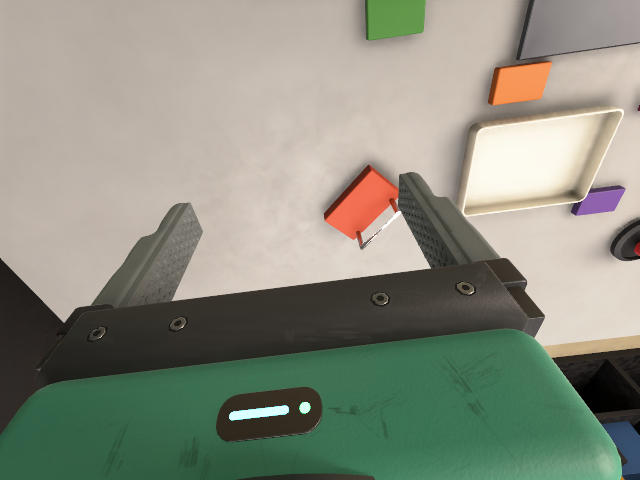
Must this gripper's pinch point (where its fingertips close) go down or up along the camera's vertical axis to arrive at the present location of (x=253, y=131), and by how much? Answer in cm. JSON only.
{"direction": "up", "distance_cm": 11.8}

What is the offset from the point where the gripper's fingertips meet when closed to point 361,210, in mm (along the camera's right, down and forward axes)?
(73, -23, 266)

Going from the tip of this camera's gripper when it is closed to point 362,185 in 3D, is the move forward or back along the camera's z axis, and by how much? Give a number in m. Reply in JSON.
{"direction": "forward", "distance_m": 0.243}

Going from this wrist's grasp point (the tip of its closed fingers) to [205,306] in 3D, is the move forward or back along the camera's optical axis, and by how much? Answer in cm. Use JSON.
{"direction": "back", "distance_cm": 8.5}

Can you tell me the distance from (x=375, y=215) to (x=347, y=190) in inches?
2.20

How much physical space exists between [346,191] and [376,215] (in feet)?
0.187

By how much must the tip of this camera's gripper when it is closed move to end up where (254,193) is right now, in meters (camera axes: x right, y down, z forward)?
(-0.082, -0.047, 0.266)

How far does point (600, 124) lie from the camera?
391 millimetres

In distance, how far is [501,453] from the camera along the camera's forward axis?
1.78 inches

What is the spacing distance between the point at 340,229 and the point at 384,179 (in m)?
0.097

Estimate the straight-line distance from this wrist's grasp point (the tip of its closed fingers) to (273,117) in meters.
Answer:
0.249

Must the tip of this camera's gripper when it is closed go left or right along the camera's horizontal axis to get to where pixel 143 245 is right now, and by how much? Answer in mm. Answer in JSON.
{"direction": "left", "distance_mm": 63}

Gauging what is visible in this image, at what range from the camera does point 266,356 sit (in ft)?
0.217

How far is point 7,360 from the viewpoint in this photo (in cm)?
76.3

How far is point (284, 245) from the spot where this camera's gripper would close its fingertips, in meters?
0.328

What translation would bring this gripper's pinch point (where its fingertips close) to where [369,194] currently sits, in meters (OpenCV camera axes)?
(0.082, -0.044, 0.252)

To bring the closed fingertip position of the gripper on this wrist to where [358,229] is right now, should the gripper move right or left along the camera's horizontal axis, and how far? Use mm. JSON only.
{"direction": "right", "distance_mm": 71}

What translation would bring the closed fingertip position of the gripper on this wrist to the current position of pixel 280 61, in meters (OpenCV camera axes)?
(-0.032, -0.181, 0.172)

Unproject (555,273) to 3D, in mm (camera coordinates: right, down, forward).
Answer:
(441, 63, 557)

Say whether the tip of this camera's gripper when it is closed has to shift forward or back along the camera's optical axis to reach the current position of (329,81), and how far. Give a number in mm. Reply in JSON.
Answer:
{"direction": "forward", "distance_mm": 186}
